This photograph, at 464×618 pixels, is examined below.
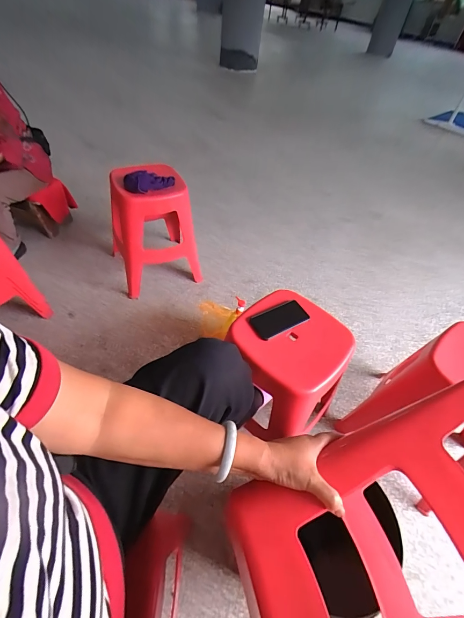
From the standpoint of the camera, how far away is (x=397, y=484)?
1.02 meters

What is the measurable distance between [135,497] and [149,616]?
0.18 meters

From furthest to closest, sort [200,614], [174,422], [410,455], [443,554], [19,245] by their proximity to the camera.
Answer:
[19,245] → [443,554] → [200,614] → [410,455] → [174,422]

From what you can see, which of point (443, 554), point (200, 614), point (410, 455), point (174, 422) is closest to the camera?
point (174, 422)

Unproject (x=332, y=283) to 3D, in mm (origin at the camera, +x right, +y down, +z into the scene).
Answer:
(527, -134, 1625)

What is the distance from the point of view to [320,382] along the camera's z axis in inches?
28.94

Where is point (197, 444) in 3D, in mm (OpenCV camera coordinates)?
(-42, 165, 375)

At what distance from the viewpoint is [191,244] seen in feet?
4.68

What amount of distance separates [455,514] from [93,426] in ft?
1.44

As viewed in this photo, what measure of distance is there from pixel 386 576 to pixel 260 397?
44.9 cm

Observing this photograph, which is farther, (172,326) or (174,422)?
(172,326)

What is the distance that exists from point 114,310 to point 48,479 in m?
1.23

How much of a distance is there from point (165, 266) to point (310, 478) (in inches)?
54.32

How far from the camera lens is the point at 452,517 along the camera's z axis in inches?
14.73

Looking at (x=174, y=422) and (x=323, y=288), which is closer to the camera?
(x=174, y=422)

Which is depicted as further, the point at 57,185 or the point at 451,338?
the point at 57,185

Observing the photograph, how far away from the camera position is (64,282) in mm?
1514

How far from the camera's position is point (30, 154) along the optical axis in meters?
1.41

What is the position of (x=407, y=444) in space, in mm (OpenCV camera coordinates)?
(246, 189, 431)

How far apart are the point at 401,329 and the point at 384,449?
1.18 meters

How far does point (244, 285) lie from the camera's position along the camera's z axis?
1.60 meters

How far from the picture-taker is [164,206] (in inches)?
47.99

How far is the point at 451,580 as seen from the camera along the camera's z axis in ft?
2.86
